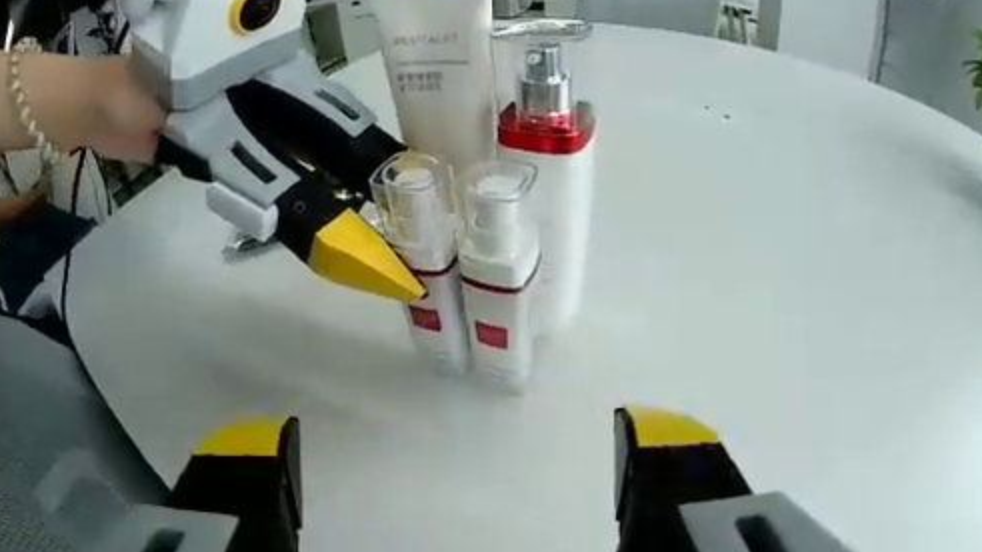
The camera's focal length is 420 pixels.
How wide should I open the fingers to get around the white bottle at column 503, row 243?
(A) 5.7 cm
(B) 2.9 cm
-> (B) 2.9 cm
